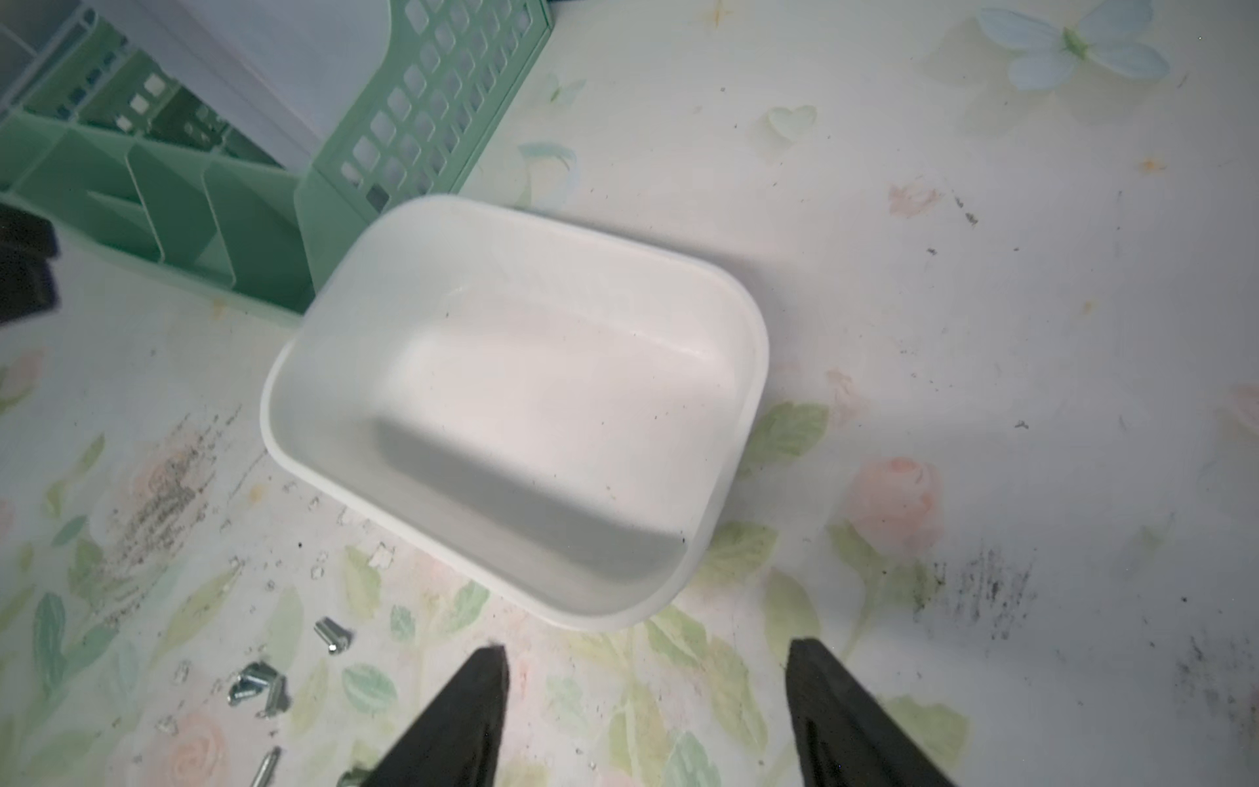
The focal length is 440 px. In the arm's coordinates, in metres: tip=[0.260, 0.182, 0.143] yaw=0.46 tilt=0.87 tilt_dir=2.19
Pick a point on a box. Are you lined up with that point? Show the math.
Box: at (545, 408)
Spot straight below the gripper: (686, 625)
Gap right in the picture ≈ -0.083 m
Gap up in the picture ≈ 0.114 m
Picture right, in the arm's axes = (cos(yaw), sin(yaw)) = (cos(0.46), sin(0.46)) = (0.896, 0.444)
Picture up, in the arm's axes = (-sin(yaw), cos(yaw)) = (-0.444, 0.896)
Move = gap right × picture right + gap up × picture up = -0.083 × (0.896, 0.444) + 0.114 × (-0.444, 0.896) = (-0.125, 0.065) m
Goal = tip + move = (0.260, 0.182) + (-0.125, 0.065) = (0.135, 0.247) m
Distance to move = √((-0.125)² + 0.065²) = 0.141 m
Lined up (within 0.02 m)? 0.141 ≥ 0.02, so no
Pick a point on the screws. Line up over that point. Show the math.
Screws: at (263, 683)
Spot straight below the gripper: (686, 625)
Gap right in the picture ≈ -0.237 m
Gap up in the picture ≈ -0.032 m
Picture right, in the arm's axes = (cos(yaw), sin(yaw)) = (cos(0.46), sin(0.46)) = (0.896, 0.444)
Picture up, in the arm's axes = (-sin(yaw), cos(yaw)) = (-0.444, 0.896)
Move = gap right × picture right + gap up × picture up = -0.237 × (0.896, 0.444) + (-0.032) × (-0.444, 0.896) = (-0.198, -0.134) m
Goal = tip + move = (0.260, 0.182) + (-0.198, -0.134) = (0.062, 0.048) m
Distance to move = √((-0.198)² + (-0.134)²) = 0.239 m
Lined up before the move (within 0.02 m)? 0.239 ≥ 0.02, so no
